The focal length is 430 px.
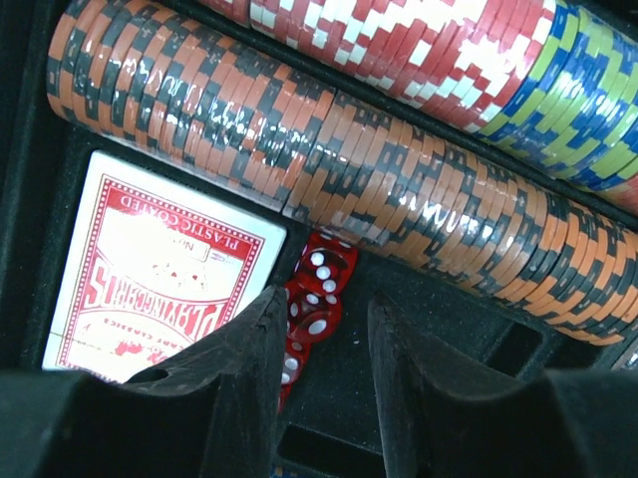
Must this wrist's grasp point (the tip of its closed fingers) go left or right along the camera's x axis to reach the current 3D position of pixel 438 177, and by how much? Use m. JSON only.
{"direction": "right", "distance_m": 0.029}

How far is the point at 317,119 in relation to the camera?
0.110 m

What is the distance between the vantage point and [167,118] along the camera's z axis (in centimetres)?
10.9

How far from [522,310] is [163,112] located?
0.117 meters

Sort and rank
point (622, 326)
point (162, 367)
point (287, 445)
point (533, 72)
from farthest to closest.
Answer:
1. point (287, 445)
2. point (622, 326)
3. point (533, 72)
4. point (162, 367)

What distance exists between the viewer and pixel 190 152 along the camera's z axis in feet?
0.372

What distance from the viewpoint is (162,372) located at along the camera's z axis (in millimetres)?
75

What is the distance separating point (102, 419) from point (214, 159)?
3.36 inches

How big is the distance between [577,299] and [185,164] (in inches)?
4.62

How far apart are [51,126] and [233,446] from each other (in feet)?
0.338

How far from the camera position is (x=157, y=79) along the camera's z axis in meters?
0.105

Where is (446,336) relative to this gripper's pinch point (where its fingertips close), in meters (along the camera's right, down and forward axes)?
(0.049, 0.020, 0.024)

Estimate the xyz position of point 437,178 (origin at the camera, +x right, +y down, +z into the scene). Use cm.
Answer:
(3.1, -1.6, 11.3)

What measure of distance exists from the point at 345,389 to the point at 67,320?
0.111m

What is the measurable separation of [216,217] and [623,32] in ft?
0.416

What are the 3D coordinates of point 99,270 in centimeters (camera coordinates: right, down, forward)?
(-7.5, 1.1, 14.8)

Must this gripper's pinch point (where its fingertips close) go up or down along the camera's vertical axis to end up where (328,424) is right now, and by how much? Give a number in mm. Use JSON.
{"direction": "down", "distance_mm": 64}

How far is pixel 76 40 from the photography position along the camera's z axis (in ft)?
0.339

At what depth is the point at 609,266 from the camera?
11.9 centimetres

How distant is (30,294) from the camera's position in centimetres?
14.9

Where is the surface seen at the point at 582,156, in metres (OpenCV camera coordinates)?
(0.069, -0.022, 0.110)

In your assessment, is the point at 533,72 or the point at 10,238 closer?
the point at 533,72

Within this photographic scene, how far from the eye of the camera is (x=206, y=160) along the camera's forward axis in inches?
4.52

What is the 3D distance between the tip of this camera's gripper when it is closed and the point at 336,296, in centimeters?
0.4

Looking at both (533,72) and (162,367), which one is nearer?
(162,367)

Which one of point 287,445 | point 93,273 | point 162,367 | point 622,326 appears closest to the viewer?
point 162,367

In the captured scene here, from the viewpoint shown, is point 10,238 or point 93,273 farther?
point 93,273
